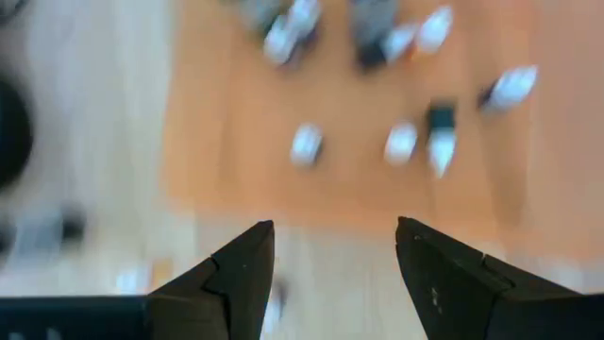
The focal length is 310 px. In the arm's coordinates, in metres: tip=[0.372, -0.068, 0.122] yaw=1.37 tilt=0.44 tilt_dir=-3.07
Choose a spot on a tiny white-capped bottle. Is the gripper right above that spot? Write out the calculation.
Tiny white-capped bottle: pixel (401, 141)
Spot straight below the gripper: (339, 210)
Gap right in the picture ≈ 0.043 m
Gap up in the picture ≈ 0.049 m
Picture right, in the arm's axes = (cos(yaw), sin(yaw)) = (cos(1.37), sin(1.37)) = (0.199, 0.980)
Picture up, in the arm's axes = (-sin(yaw), cos(yaw)) = (-0.980, 0.199)
Move = gap right × picture right + gap up × picture up = 0.043 × (0.199, 0.980) + 0.049 × (-0.980, 0.199) = (-0.039, 0.052) m
Goal = tip + move = (0.372, -0.068) + (-0.039, 0.052) = (0.333, -0.016) m
Length of the move = √((-0.039)² + 0.052²) = 0.065 m
Lined up (within 0.02 m)? 0.065 ≥ 0.02, so no
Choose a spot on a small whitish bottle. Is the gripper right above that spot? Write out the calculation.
Small whitish bottle: pixel (506, 93)
Spot straight below the gripper: (339, 210)
Gap right in the picture ≈ 0.104 m
Gap up in the picture ≈ 0.073 m
Picture right, in the arm's axes = (cos(yaw), sin(yaw)) = (cos(1.37), sin(1.37)) = (0.199, 0.980)
Picture up, in the arm's axes = (-sin(yaw), cos(yaw)) = (-0.980, 0.199)
Move = gap right × picture right + gap up × picture up = 0.104 × (0.199, 0.980) + 0.073 × (-0.980, 0.199) = (-0.051, 0.116) m
Goal = tip + move = (0.372, -0.068) + (-0.051, 0.116) = (0.321, 0.048) m
Length of the move = √((-0.051)² + 0.116²) = 0.127 m
Lined up (within 0.02 m)? 0.127 ≥ 0.02, so no
